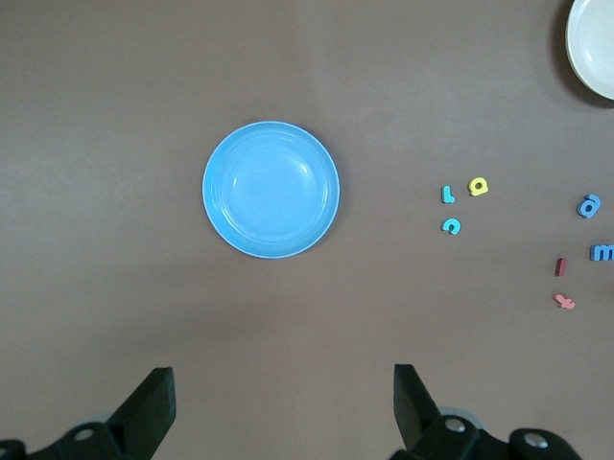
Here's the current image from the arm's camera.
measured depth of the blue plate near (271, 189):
55 centimeters
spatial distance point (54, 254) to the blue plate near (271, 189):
35 centimeters
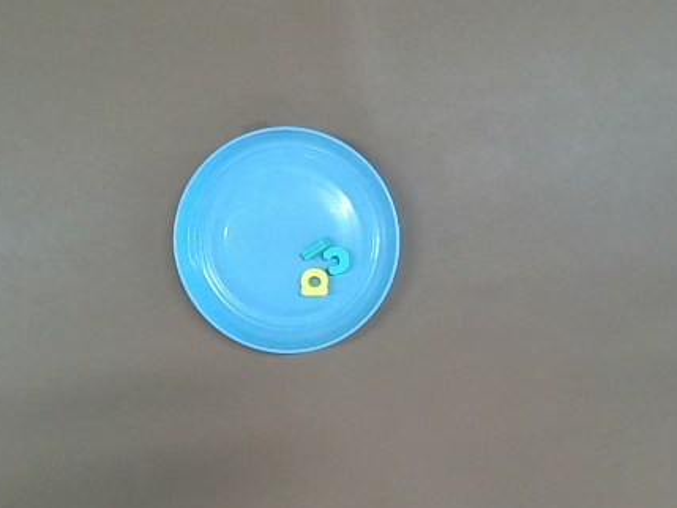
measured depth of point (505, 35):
56 centimeters
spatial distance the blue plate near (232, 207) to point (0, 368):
26 centimeters
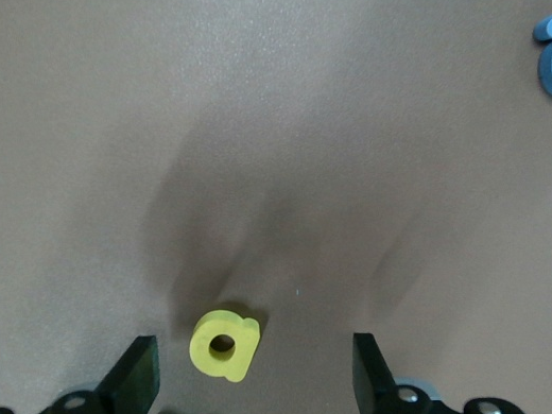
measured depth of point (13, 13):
14 centimeters
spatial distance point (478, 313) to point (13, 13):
21 centimeters
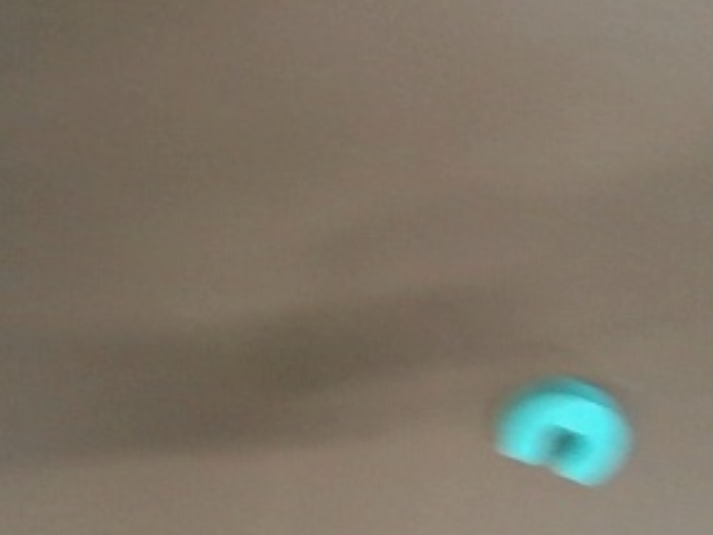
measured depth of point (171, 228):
20 centimeters
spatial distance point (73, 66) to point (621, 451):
15 centimeters
